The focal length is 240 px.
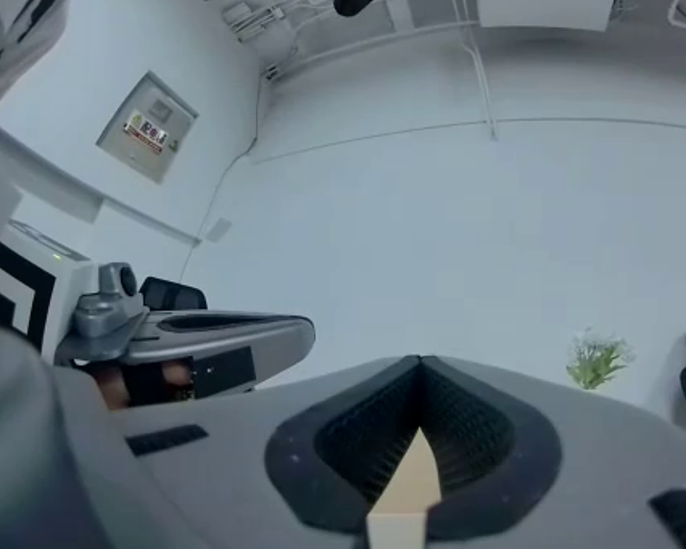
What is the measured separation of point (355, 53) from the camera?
1475 mm

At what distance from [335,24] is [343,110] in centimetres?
88.1

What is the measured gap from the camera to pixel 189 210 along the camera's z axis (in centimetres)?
154.7

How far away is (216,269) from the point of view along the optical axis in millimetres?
1572

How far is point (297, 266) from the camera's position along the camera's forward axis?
1222mm

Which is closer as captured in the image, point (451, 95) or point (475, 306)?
point (475, 306)

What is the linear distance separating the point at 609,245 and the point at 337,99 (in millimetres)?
1824

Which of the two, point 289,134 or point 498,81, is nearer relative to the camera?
point 498,81

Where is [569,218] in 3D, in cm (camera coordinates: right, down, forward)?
(82.7, -19.3, 63.2)

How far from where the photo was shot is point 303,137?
4.994ft

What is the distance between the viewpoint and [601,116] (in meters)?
0.58

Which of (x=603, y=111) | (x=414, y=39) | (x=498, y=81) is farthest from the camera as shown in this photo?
(x=414, y=39)

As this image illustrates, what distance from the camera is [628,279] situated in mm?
477

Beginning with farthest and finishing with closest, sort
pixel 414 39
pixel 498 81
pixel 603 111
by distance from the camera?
pixel 414 39
pixel 498 81
pixel 603 111

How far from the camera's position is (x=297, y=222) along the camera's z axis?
4.284ft

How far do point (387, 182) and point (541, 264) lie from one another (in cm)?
76.8

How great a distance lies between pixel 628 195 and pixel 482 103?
0.85 meters

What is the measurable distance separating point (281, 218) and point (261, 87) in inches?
55.96

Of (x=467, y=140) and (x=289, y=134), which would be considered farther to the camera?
(x=289, y=134)

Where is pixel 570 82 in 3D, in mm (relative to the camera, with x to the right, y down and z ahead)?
(1158, -1029, 676)

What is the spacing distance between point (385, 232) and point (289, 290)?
54.1 cm

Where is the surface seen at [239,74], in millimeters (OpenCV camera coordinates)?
(-956, -1560, 1630)

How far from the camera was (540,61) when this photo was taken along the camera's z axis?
78.8 cm
